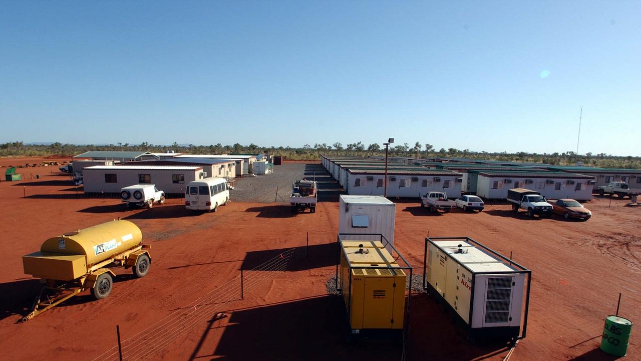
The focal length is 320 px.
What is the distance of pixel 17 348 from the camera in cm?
870

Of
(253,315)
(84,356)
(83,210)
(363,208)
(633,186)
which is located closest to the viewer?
(84,356)

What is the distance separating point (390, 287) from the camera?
29.3ft

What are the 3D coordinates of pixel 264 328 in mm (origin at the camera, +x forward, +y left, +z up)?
(9805, 1709, -4514)

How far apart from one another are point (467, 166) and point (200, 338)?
50.5 metres

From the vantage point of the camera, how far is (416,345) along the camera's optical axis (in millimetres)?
9117

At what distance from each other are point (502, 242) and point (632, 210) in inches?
929

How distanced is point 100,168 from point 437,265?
36052 millimetres

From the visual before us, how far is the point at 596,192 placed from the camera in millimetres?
45781

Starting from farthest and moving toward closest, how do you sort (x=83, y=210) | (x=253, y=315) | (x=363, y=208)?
(x=83, y=210) > (x=363, y=208) > (x=253, y=315)

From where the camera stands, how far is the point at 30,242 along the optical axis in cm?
1795

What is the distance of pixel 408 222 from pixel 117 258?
750 inches

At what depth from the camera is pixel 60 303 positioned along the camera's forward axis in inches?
442

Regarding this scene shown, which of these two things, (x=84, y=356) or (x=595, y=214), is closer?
(x=84, y=356)

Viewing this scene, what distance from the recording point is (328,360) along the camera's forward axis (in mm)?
8422

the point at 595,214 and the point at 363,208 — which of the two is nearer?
the point at 363,208

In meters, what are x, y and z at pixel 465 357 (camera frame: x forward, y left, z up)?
(8.64, -3.92, -4.78)

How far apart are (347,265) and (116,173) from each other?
108 ft

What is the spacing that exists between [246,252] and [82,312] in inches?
291

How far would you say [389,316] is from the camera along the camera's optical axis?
9023mm

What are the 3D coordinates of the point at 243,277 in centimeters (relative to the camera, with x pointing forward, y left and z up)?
(1357, 326, -411)

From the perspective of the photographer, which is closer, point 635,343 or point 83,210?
point 635,343

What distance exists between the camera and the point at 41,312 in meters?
10.4
